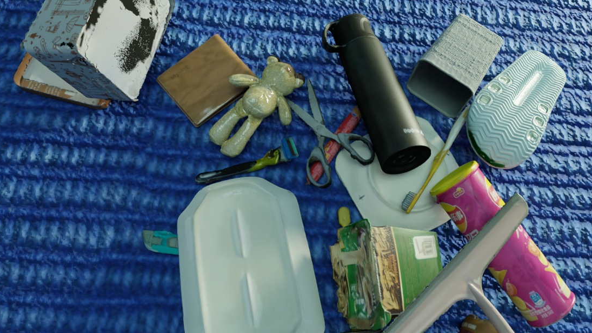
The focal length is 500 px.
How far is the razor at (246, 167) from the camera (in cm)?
67.8
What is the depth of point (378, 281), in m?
0.542
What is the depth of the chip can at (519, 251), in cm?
63.1
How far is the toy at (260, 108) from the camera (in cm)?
69.2
